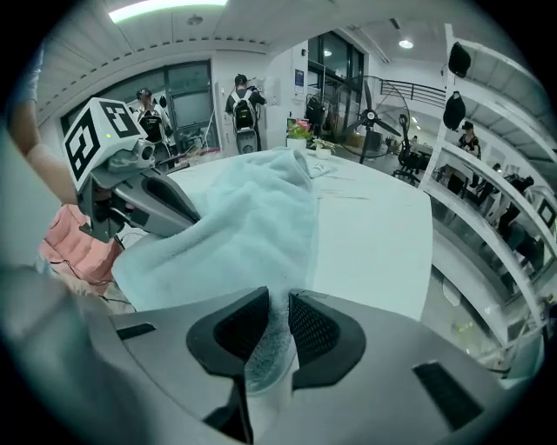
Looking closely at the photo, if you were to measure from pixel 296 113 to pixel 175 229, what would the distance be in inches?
157.91

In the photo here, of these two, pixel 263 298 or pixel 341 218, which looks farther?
pixel 341 218

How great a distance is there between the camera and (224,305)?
0.07 meters

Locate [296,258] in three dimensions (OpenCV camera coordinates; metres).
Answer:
(0.018, 0.035, 0.137)

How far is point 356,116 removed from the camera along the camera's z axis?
421.8 centimetres

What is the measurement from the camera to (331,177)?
13.04 inches

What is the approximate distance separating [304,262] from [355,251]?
0.07 meters

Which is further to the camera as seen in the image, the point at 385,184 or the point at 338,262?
the point at 385,184

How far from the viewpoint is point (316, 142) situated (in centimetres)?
46.3

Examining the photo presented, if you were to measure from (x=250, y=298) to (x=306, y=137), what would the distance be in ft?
2.04

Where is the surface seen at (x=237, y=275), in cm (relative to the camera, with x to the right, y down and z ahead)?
(-4.0, 4.8, 11.8)

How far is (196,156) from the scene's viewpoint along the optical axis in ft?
7.15

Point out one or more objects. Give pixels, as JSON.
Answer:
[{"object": "towel", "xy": [253, 217]}]

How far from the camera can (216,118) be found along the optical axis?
216.8cm

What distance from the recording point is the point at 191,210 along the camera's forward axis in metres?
0.15

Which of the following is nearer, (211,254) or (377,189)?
(211,254)

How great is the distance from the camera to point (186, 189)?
287 millimetres

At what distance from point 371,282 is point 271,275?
105 mm
